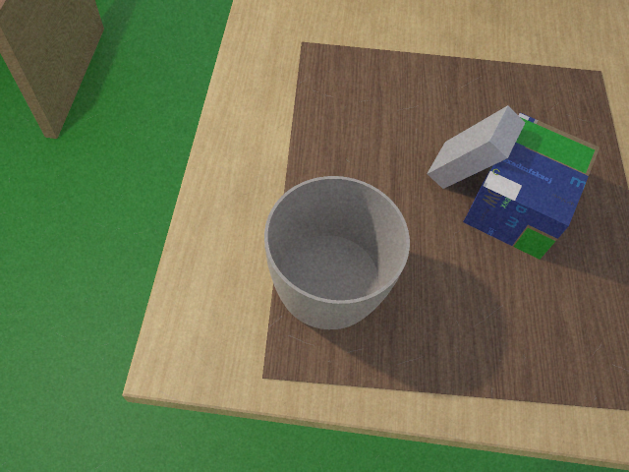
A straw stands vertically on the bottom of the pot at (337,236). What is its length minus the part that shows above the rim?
9.3 cm
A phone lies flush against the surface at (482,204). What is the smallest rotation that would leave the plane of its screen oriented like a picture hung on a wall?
0 deg
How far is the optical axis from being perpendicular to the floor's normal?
61 deg
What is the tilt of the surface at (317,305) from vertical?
1 deg
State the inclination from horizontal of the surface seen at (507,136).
27 deg
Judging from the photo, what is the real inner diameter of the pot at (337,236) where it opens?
12.9 cm
